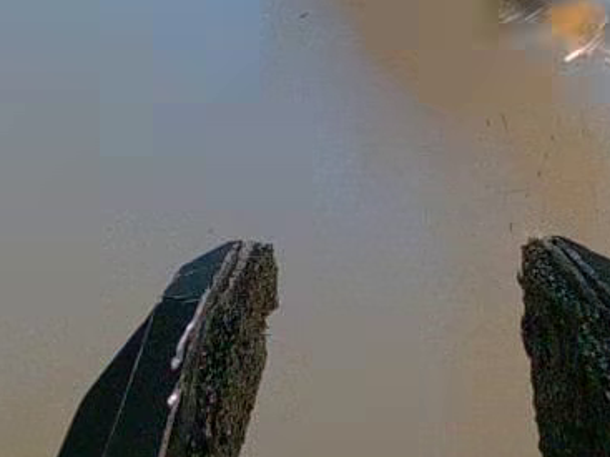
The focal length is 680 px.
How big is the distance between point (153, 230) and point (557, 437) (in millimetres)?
295

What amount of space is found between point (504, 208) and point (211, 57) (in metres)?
0.187

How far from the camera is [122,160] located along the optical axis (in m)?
0.337

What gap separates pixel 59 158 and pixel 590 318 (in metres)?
0.295

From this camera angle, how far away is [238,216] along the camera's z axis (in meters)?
0.366

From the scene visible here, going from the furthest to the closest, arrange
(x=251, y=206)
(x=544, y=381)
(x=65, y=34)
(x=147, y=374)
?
(x=251, y=206) > (x=65, y=34) > (x=544, y=381) > (x=147, y=374)

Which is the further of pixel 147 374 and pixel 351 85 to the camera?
pixel 351 85

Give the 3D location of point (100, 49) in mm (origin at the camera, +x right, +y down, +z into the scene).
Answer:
(-92, -81, 303)

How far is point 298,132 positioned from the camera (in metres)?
0.341

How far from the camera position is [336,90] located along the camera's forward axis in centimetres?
32.9

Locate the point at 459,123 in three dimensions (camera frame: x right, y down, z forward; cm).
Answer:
(8.0, -5.5, 34.8)

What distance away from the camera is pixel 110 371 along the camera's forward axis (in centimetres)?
7.9

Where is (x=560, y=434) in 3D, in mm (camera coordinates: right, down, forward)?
(34, 27, 91)

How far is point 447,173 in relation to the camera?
0.367 m

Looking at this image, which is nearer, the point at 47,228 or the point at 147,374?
the point at 147,374

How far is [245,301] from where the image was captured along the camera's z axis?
0.325 ft

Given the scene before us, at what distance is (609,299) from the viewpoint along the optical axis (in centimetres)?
8.3

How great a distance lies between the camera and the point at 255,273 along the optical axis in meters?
0.103

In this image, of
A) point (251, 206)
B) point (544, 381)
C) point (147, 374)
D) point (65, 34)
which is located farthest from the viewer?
point (251, 206)

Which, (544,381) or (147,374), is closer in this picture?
(147,374)

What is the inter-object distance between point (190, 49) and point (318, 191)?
4.06 inches

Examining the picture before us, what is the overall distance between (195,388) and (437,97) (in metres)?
0.281

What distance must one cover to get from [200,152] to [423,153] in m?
0.116
